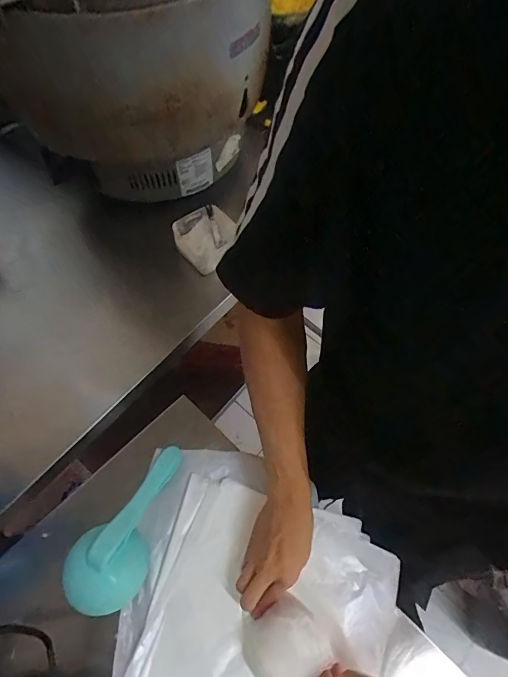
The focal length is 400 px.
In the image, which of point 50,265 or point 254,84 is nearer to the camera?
point 254,84

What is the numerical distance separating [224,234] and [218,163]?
0.135m

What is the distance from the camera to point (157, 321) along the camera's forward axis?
3.122ft

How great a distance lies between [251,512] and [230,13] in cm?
63.4

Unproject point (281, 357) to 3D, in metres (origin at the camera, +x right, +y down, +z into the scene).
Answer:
(0.031, 0.021, 0.442)

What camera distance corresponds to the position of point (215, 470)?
0.556 m

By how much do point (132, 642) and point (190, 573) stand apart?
0.307ft

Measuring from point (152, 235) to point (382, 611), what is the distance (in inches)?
29.18

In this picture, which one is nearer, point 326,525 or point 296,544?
point 296,544

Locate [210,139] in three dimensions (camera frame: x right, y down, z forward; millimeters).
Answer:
(-72, -329, 667)

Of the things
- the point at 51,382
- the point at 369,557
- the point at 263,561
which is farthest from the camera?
the point at 51,382

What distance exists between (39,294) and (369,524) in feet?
2.356

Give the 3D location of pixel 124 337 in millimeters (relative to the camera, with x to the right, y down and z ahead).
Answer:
(-309, -3, 957)

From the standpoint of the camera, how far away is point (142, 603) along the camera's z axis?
486 millimetres

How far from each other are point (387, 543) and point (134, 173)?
660 millimetres

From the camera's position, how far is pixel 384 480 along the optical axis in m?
0.526

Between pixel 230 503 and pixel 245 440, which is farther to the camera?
pixel 245 440

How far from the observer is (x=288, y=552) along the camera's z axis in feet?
1.516

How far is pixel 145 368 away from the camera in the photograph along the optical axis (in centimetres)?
102.4

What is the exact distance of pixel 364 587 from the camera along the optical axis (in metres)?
0.494

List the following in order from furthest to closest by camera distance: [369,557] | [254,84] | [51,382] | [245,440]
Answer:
[245,440], [51,382], [254,84], [369,557]

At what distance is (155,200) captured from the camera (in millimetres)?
755

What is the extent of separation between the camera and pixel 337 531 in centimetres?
52.6
